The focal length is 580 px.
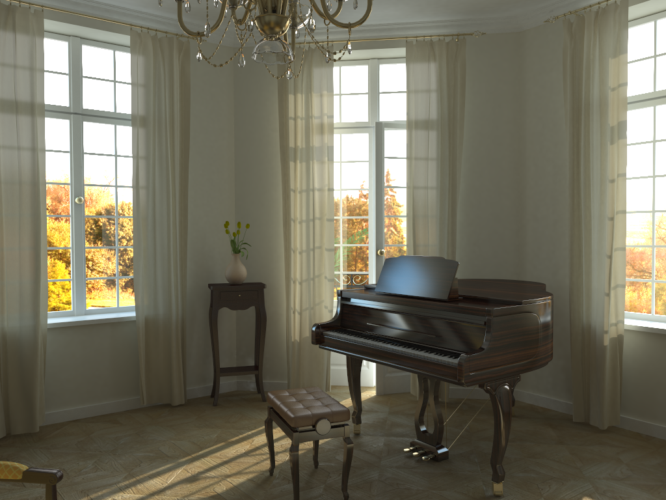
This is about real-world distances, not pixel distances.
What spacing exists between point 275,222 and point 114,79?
2039mm

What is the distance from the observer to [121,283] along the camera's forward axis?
5.54 meters

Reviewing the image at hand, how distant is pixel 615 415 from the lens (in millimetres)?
4566

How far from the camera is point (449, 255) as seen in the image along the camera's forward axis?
5.39 metres

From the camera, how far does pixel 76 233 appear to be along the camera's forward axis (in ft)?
17.3

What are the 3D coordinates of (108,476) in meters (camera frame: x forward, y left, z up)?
(3.81, 1.48, -1.50)

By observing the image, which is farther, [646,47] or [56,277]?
[56,277]

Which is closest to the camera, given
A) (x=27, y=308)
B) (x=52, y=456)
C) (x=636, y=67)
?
(x=52, y=456)

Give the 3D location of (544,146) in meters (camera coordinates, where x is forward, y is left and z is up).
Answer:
(5.25, -1.92, 0.94)

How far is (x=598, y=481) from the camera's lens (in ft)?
12.1

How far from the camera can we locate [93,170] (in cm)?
537

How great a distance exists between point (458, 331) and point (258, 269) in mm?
2777

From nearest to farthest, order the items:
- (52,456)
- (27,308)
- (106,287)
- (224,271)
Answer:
(52,456) < (27,308) < (106,287) < (224,271)

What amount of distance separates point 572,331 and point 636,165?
1.52 meters

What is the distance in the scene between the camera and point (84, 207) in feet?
17.5

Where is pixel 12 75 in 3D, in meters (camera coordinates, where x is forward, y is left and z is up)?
(4.53, 2.51, 1.37)

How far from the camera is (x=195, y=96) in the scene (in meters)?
5.61

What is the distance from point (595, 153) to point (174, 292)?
12.6 feet

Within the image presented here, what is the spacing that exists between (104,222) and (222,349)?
168 cm

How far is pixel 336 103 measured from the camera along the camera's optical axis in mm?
6025

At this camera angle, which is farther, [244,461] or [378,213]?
[378,213]

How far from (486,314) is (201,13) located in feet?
12.4

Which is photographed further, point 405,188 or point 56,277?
point 405,188
